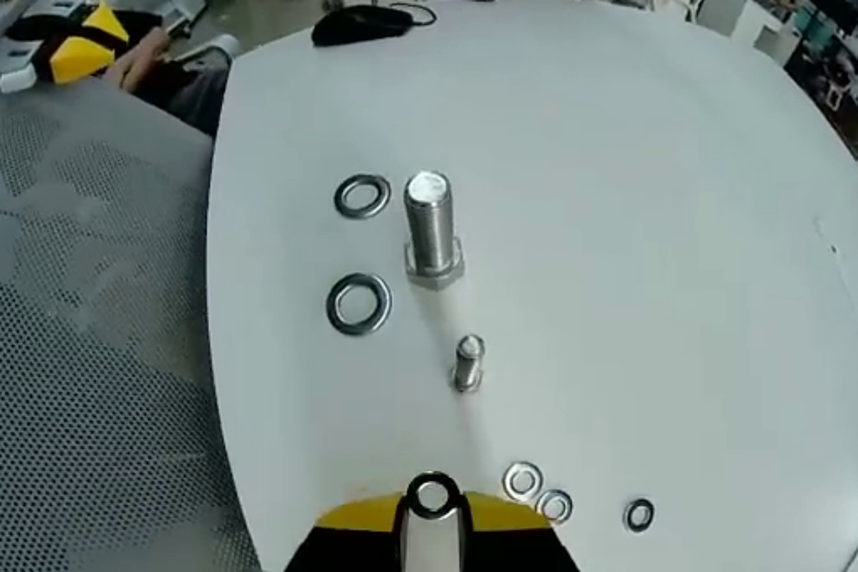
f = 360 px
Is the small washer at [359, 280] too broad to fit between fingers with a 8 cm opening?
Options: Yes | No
No

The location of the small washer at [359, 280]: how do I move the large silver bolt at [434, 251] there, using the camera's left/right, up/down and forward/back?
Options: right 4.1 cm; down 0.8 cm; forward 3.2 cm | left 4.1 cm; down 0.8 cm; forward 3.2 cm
left 4.1 cm; down 0.8 cm; forward 3.2 cm

